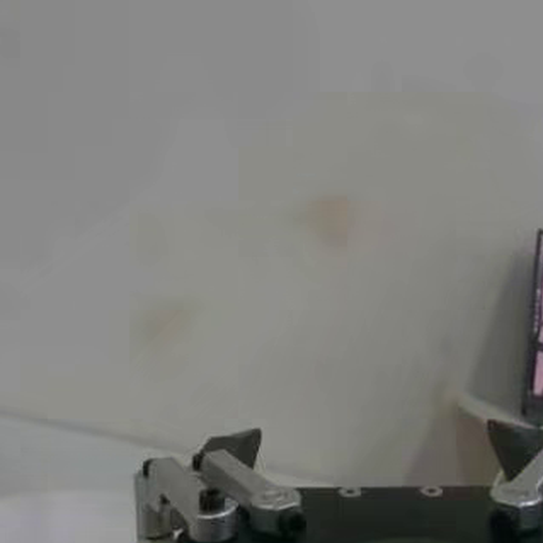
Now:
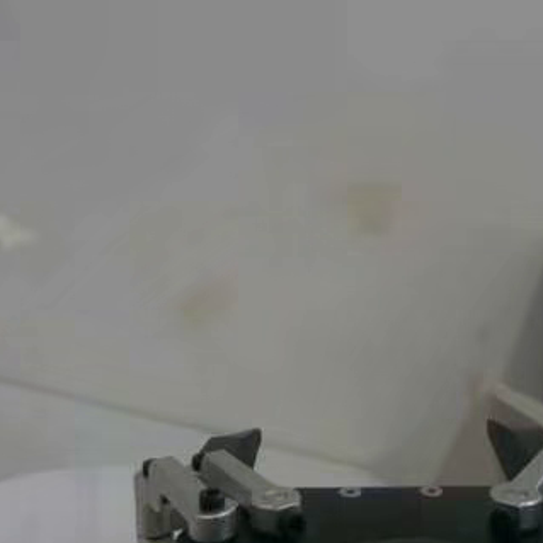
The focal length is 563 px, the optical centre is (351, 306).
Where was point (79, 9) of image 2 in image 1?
[31, 27]
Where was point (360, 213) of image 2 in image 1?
[321, 227]
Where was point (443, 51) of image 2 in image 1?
[400, 67]
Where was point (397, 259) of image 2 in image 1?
[359, 272]
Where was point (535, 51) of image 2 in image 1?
[491, 66]
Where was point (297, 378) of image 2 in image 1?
[261, 393]
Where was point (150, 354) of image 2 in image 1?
[111, 373]
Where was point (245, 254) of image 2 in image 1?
[207, 270]
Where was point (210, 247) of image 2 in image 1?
[170, 264]
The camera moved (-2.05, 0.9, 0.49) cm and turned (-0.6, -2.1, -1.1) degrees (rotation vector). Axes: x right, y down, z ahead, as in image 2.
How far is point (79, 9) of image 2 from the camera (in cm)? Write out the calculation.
In image 1: (31, 27)
Lens distortion: small
Without the rotation = (31, 27) rotated by (0.6, 2.1, 1.1) degrees = (62, 19)
Disparity in x = 62 - 79 = -17 px
Pixels from centre = 62 - 351 = -289 px
Depth = (focal length · move right - pixels from centre · move ahead) / disparity = (563 · (-2.05) - (-289) · 0.49) / (-17) = (-1154.15 - (-141.61)) / (-17) = -1012.54 / (-17) = 59.6 cm
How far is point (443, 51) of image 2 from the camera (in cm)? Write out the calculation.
In image 1: (400, 67)
Lens distortion: small
Without the rotation = (400, 67) rotated by (0.6, 2.1, 1.1) degrees = (426, 60)
Disparity in x = 426 - 443 = -17 px
Pixels from centre = 426 - 351 = 75 px
Depth = (focal length · move right - pixels from centre · move ahead) / disparity = (563 · (-2.05) - 75 · 0.49) / (-17) = (-1154.15 - 36.75) / (-17) = -1190.9 / (-17) = 70.1 cm
